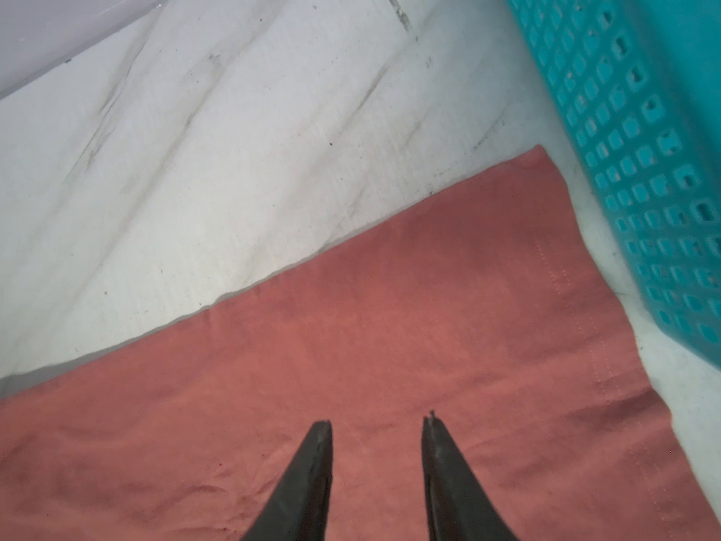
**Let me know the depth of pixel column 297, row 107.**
7.4 in

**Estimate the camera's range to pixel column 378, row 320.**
6.9 in

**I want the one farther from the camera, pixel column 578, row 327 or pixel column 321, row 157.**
pixel column 321, row 157

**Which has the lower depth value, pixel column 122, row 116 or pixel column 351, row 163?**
pixel column 351, row 163

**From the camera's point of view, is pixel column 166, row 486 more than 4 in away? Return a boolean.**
true

